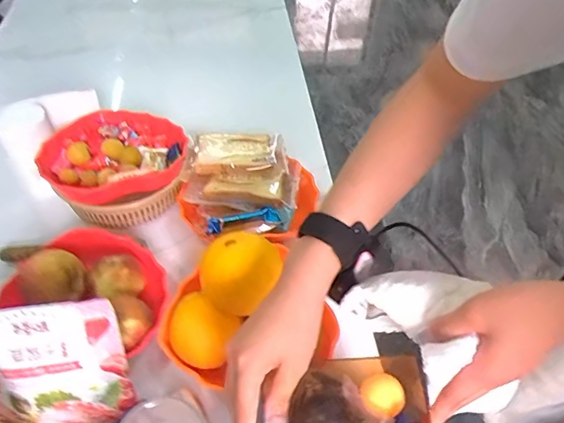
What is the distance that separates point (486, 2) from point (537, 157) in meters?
1.486

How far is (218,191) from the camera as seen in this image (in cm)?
65.6

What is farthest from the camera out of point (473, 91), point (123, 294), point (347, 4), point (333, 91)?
point (347, 4)

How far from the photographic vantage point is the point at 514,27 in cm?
27.8

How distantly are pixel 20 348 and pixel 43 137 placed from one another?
1.135 ft

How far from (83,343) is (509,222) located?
1.317 meters

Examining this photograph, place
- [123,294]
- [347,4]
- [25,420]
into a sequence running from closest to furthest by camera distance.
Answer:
[25,420] → [123,294] → [347,4]

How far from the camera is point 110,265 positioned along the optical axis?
577 millimetres

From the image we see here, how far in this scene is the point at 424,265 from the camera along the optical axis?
128.3cm

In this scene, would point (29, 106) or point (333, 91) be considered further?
point (333, 91)

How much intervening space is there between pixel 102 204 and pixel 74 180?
6.9cm

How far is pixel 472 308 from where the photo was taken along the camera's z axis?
1.093 ft

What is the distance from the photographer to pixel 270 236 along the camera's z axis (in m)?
0.656

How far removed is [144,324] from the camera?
538 millimetres

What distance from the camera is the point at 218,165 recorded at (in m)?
0.673

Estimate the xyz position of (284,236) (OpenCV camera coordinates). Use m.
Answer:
(0.003, 0.036, 0.659)

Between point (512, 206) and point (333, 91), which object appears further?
point (333, 91)

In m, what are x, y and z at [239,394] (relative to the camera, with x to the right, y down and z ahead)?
(-0.033, 0.141, 0.347)

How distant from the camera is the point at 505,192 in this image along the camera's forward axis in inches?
58.52

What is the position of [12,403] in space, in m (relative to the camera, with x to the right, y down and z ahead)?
(-0.279, 0.199, 0.466)

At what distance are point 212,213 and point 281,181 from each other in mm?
116

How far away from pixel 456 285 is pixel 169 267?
1.405ft

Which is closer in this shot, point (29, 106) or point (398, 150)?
point (398, 150)
